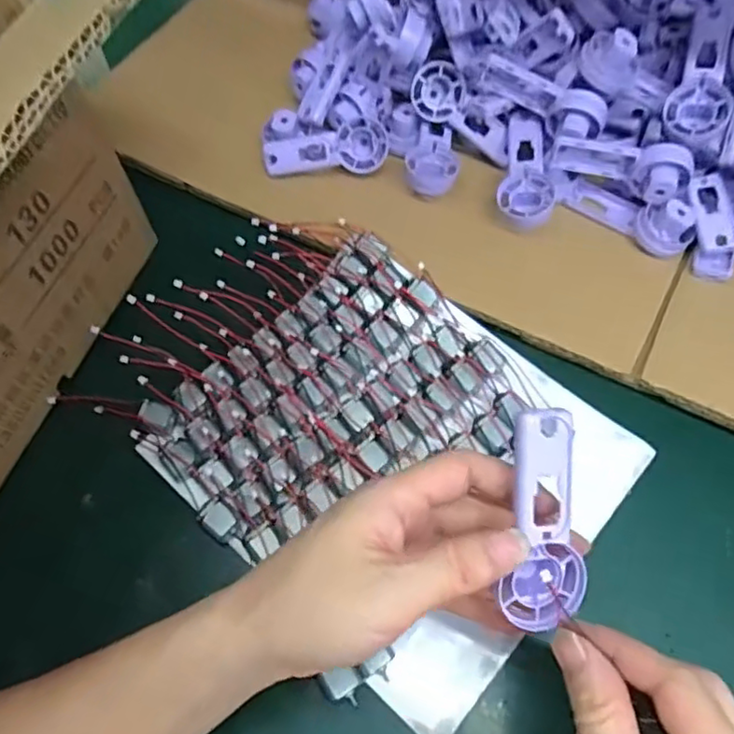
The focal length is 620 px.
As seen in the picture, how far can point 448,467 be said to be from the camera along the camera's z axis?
0.880ft

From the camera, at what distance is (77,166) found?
0.37m

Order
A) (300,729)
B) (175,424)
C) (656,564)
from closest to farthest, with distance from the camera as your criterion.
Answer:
(300,729), (656,564), (175,424)

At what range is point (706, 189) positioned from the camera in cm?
43.0

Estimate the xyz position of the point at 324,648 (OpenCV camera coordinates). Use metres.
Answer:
(-0.017, 0.110, 0.243)

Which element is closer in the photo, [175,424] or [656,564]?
[656,564]

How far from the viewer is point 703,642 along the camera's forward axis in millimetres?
332

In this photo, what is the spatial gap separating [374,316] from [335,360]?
42mm

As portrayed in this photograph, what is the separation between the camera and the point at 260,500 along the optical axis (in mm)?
359

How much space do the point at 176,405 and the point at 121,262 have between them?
0.12 metres

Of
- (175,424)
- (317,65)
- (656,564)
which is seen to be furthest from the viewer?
(317,65)

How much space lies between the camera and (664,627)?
1.102 feet

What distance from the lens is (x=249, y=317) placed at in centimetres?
42.5

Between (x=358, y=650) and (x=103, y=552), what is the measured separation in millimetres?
202

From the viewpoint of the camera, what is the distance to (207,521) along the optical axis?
0.36 metres

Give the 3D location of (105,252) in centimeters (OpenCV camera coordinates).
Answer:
(-17.4, -7.6, 41.6)

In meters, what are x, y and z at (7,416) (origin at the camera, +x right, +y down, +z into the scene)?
(-0.213, 0.030, 0.371)

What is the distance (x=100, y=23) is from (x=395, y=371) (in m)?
0.25

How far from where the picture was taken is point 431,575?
0.24m

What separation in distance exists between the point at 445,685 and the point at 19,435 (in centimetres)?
29.1

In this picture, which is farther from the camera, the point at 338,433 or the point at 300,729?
the point at 338,433

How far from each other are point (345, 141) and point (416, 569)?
340mm
